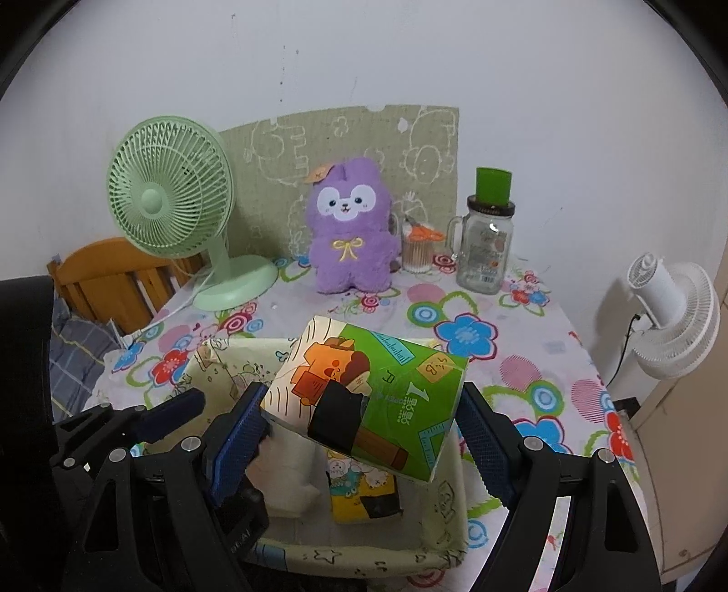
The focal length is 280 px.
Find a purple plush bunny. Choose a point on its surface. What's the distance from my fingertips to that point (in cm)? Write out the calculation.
Where the fingertips would meet: at (364, 389), depth ≈ 12.9 cm
Purple plush bunny: at (355, 247), depth ≈ 39.8 cm
Ahead = object depth - fingertip depth = 39.8 - 12.9 = 26.9 cm
Right of the fingertips ≈ -1.1 cm
Down from the fingertips ≈ -12.9 cm
Straight-line distance = √(ahead² + right² + down²) = √(26.9² + (-1.1)² + (-12.9)²) = 29.9 cm
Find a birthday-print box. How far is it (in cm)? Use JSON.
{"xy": [375, 397], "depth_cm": 9.9}
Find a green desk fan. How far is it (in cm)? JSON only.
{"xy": [170, 179], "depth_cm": 25.9}
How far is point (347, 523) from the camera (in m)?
0.154
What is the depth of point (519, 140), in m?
0.370
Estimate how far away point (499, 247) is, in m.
0.357
